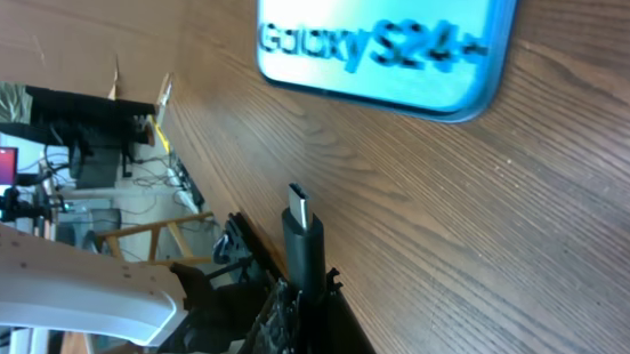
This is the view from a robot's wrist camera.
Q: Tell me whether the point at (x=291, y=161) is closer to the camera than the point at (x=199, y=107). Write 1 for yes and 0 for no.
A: 1
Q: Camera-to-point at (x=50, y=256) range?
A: 279 millimeters
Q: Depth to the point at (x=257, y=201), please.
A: 551 millimeters
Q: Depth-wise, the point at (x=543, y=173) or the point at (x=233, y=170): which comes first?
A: The point at (x=543, y=173)
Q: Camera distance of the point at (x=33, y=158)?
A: 2779 millimeters
